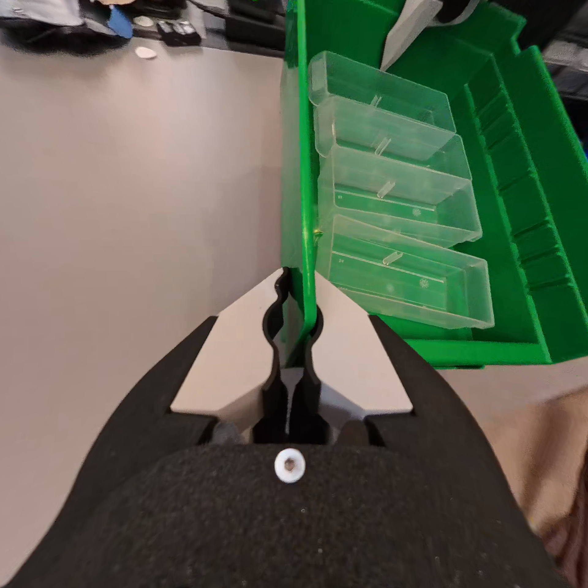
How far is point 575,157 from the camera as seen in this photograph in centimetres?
17.4

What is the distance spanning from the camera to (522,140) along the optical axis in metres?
0.203

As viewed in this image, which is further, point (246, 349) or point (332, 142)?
point (332, 142)

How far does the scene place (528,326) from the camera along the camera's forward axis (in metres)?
0.188

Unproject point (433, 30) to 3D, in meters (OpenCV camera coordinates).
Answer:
(0.125, -0.236, 0.221)

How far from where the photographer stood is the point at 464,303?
21.2cm

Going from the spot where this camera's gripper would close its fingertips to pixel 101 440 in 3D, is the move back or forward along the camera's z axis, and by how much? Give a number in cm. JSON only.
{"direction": "back", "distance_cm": 9.5}

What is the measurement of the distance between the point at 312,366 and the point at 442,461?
0.037 meters

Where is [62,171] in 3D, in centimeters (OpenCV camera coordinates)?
(-23.2, -12.3, 24.7)

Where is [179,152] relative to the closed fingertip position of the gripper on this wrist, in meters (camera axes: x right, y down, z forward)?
(-0.134, -0.151, 0.136)

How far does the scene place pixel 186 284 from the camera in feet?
0.748

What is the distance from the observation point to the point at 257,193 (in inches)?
11.41

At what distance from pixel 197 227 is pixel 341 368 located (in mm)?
232

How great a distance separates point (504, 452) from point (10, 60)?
691mm

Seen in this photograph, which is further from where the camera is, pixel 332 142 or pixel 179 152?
pixel 179 152

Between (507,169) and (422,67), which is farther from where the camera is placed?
(422,67)

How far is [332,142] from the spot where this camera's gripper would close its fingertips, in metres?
0.123

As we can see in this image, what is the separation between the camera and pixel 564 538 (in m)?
0.225

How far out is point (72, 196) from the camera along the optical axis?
0.239m

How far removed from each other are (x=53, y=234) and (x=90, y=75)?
240mm

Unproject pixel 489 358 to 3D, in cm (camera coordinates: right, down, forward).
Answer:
(13.0, 4.3, 16.4)

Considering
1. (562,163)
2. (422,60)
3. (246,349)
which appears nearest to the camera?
(246,349)

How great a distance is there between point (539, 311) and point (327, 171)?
19.5cm

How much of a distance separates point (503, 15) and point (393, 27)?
94 millimetres

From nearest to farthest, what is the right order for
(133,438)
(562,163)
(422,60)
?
(133,438)
(562,163)
(422,60)

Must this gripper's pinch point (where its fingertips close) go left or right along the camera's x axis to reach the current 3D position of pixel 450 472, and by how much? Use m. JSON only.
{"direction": "right", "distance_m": 0.033}

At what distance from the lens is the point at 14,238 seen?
8.35 inches
